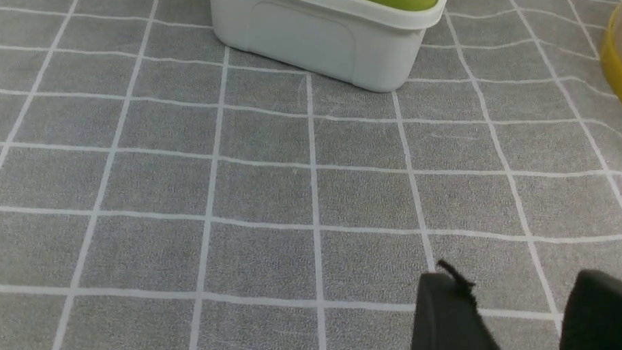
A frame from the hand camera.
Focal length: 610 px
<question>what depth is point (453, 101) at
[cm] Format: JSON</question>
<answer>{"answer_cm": 40.6}</answer>
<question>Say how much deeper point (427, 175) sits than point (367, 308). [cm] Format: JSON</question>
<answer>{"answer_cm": 7.2}</answer>
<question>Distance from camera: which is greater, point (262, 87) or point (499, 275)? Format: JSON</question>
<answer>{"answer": "point (262, 87)"}</answer>
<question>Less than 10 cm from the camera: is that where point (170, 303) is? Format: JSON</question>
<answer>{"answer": false}</answer>
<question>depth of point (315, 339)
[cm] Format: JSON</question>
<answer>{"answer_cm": 26.1}</answer>
